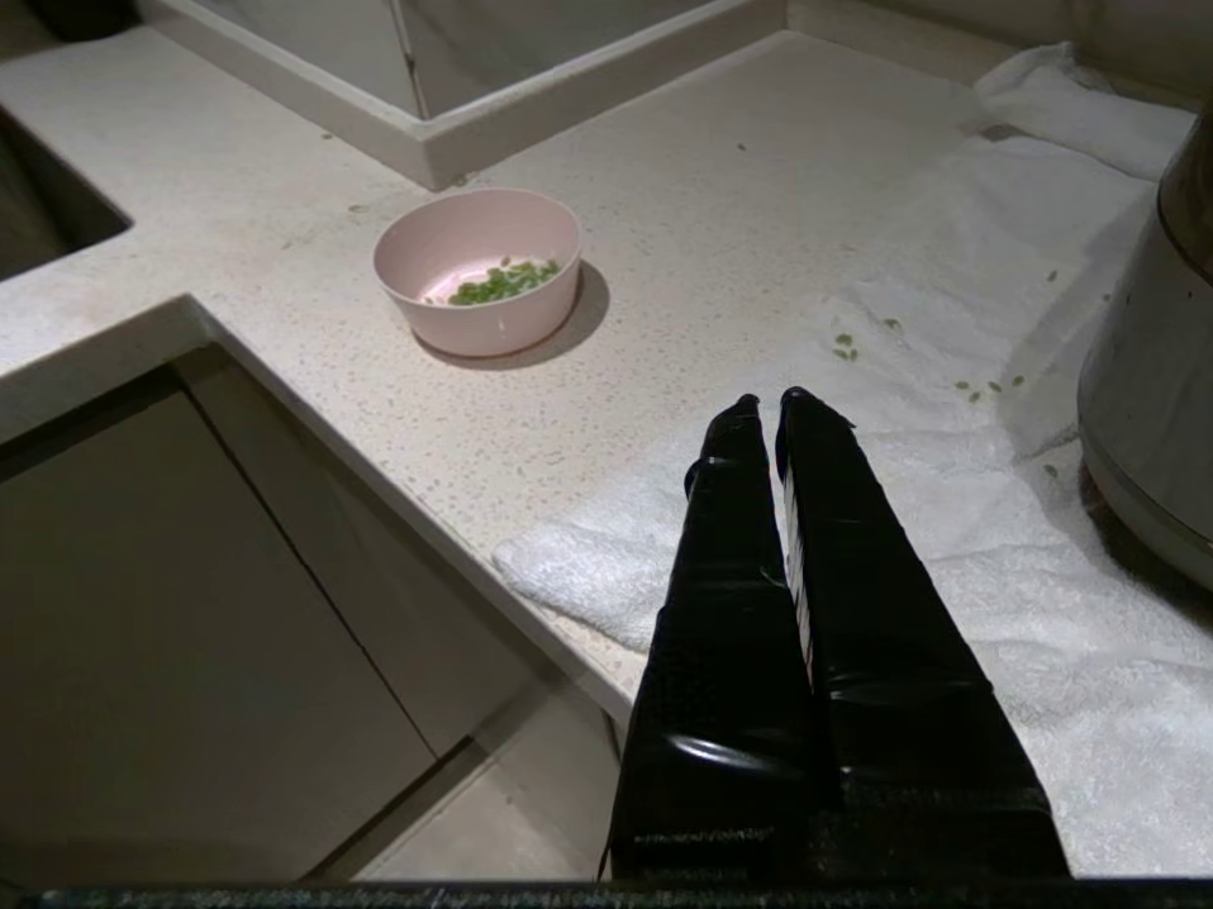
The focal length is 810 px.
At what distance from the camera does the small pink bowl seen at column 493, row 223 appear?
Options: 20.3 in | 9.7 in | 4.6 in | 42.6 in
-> 20.3 in
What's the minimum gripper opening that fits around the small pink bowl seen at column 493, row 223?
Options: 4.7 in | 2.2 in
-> 4.7 in
